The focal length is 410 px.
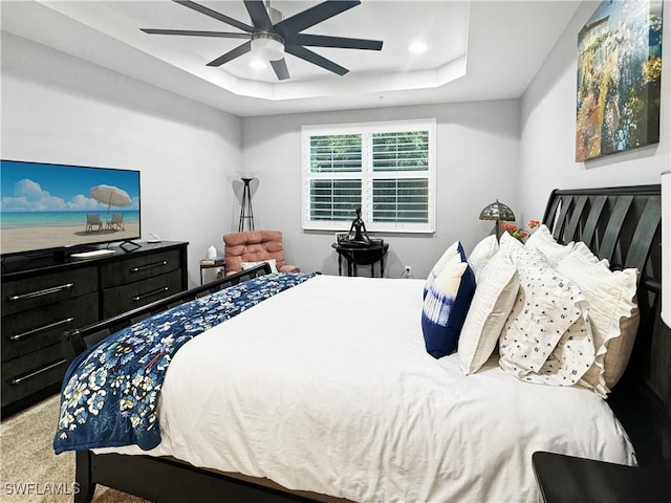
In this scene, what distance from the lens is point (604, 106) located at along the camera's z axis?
6.22 ft

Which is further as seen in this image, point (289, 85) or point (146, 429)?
point (289, 85)

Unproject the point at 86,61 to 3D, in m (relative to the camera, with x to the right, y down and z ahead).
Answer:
(-2.09, -1.60, 3.45)

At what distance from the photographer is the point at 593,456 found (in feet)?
3.90

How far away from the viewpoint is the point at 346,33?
11.1 feet

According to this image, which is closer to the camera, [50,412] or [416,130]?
[50,412]

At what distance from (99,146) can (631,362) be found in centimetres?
400

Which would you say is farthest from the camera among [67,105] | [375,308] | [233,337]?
[67,105]

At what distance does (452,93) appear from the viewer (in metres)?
4.50

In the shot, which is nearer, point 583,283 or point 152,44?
point 583,283

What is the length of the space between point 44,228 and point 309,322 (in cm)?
222

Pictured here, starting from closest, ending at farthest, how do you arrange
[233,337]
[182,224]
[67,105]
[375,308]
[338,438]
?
1. [338,438]
2. [233,337]
3. [375,308]
4. [67,105]
5. [182,224]

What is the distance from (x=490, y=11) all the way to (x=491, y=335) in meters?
2.11

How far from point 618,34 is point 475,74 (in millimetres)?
2196

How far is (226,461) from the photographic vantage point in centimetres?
149

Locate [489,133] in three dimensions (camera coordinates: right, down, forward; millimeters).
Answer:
(1806, -1387, 4816)

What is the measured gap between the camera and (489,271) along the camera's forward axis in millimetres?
1608

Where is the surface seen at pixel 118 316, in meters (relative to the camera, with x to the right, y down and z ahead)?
(-1.04, 0.32, 1.97)

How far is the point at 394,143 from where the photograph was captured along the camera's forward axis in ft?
17.1

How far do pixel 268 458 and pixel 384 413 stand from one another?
45 cm

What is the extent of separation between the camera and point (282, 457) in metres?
1.41

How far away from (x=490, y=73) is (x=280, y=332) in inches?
128

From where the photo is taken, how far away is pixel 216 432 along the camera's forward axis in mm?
1487
